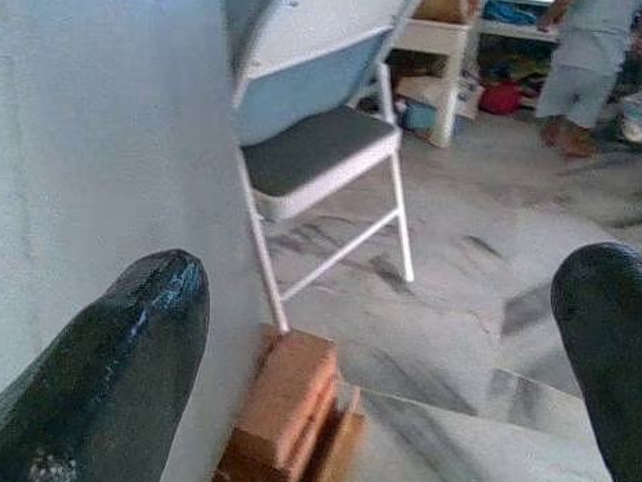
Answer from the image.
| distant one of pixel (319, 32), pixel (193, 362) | pixel (319, 32) |
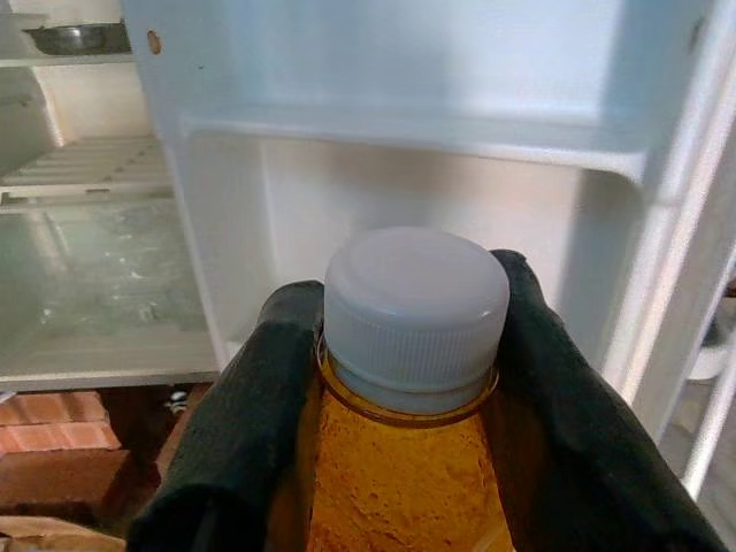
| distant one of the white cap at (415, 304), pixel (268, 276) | pixel (268, 276) |
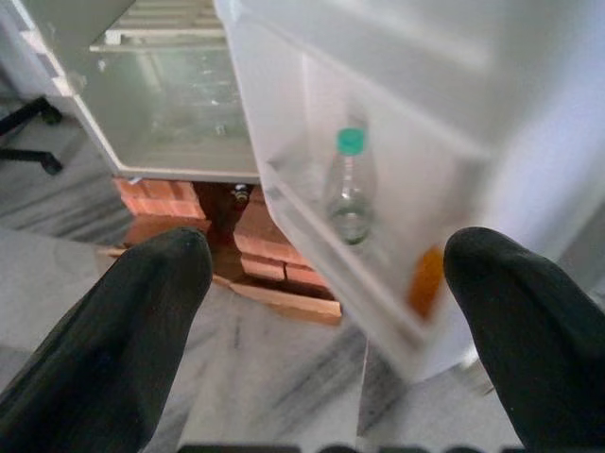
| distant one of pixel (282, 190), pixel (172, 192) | pixel (172, 192) |
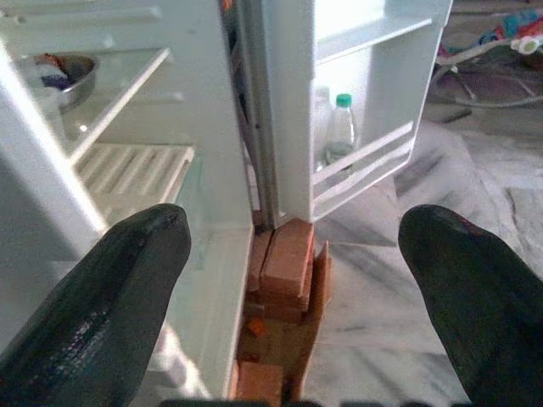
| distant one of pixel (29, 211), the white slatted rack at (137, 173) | white slatted rack at (137, 173) |
